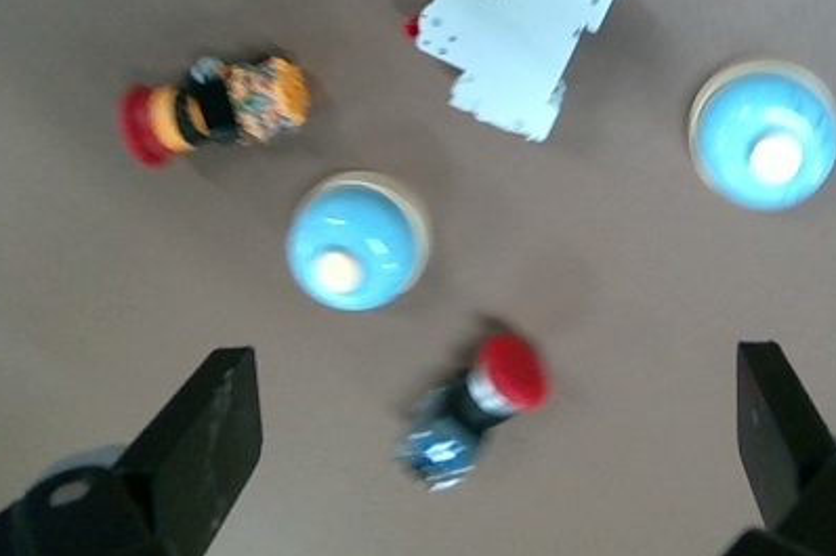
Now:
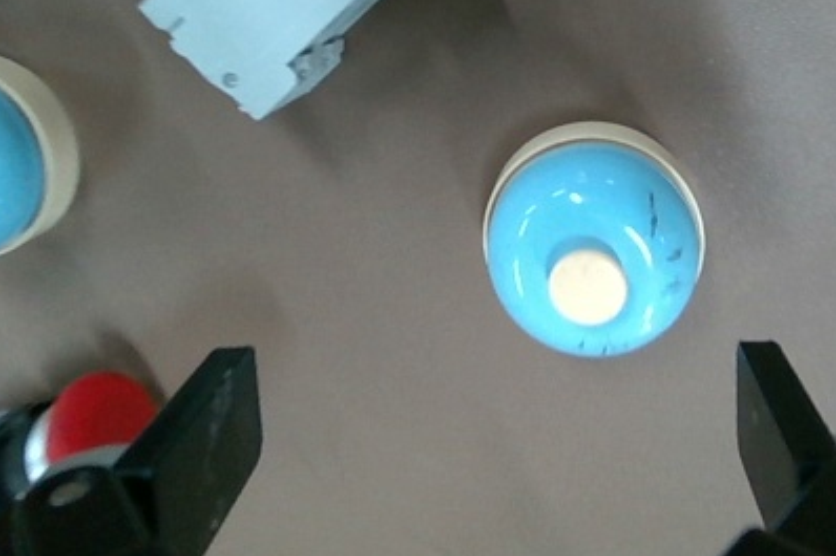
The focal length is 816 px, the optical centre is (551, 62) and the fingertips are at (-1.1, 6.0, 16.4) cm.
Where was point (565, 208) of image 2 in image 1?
[743, 118]
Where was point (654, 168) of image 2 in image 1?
[785, 76]
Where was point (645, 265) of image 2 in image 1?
[805, 131]
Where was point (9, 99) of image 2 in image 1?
[376, 192]
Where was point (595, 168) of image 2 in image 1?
[749, 89]
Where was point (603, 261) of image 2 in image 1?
[780, 136]
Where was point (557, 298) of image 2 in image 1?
[760, 173]
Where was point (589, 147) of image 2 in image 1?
[739, 81]
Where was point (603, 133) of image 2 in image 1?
[744, 69]
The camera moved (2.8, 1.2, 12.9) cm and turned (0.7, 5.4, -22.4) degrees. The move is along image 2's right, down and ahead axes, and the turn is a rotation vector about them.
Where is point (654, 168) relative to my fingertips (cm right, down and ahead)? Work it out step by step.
In image 1: (785, 76)
Lens distortion: small
Corrected for the turn = (785, 76) rotated by (-0.7, -5.4, 22.4) degrees = (682, 157)
Disparity in x = 682 − 654 = 28 px
Pixels from centre = 682 − 551 = 131 px
Depth = (focal length × move right − pixels from centre × move ahead) / disparity = (816 × 2.8 − 131 × 12.9) / 28 = (2284.8 − 1689.9) / 28 = 594.9 / 28 = 21.2 cm
Right of the camera = (x − centre x) × depth / focal length = (654 − 551) × 21.2 / 816 = 2.7 cm
Down from the camera = (y − centre y) × depth / focal length = (168 − 62) × 21.2 / 816 = 2.8 cm
Offset = (right, down, depth) − fingertips = (2.7, 2.8, 21.2) − (-1.1, 6.0, 16.4) = (3.8, -3.2, 4.8) cm
Is that point where the fingertips would close? no
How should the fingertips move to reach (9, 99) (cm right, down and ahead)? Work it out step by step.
In image 1: (376, 192)
Lens distortion: small
Corrected for the turn = (376, 192) rotated by (-0.7, -5.4, 22.4) degrees = (255, 112)
Disparity in x = 255 − 9 = 246 px
Pixels from centre = 255 − 551 = -296 px
Depth = (focal length × move right − pixels from centre × move ahead) / disparity = (816 × 2.8 − (-296) × 12.9) / 246 = (2284.8 − (-3818.4)) / 246 = 6103.2 / 246 = 24.8 cm
Right of the camera ≈ -16.7 cm
Down from the camera ≈ 1.2 cm
Offset = (right, down, depth) − fingertips = (-16.7, 1.2, 24.8) − (-1.1, 6.0, 16.4) = (-15.6, -4.8, 8.4) cm
Is that point where the fingertips would close? no
